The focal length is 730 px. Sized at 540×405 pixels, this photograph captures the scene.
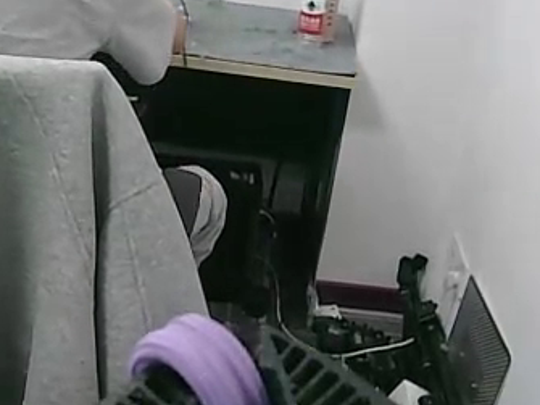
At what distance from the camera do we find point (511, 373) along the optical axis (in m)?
1.237

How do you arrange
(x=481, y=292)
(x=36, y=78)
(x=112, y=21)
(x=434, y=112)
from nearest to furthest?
(x=36, y=78), (x=112, y=21), (x=481, y=292), (x=434, y=112)

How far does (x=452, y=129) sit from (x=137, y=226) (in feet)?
4.167

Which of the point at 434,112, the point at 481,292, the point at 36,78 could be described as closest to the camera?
the point at 36,78

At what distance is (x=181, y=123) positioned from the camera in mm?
1880

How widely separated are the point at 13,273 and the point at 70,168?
0.119 meters

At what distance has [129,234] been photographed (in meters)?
0.657

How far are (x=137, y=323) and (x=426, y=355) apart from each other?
102.0 centimetres

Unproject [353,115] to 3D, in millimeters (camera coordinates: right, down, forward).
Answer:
(210, -218, 1815)

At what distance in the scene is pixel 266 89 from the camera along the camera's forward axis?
6.035 feet

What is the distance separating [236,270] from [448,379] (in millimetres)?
662

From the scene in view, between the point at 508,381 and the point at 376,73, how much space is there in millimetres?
828

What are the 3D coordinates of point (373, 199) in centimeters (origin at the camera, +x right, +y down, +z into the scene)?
(26.9, -0.8, 188.7)

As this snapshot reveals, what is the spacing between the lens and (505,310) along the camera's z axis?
1.299 meters

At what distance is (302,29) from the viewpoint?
179.4cm

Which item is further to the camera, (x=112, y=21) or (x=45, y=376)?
(x=112, y=21)

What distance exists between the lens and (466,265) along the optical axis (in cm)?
156.4

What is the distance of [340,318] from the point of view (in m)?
1.909

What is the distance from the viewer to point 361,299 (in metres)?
1.982

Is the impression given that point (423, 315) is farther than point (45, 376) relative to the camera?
Yes

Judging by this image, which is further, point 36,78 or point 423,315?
point 423,315

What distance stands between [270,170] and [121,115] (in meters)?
1.311

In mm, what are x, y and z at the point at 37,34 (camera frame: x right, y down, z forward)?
(-275, -199, 879)
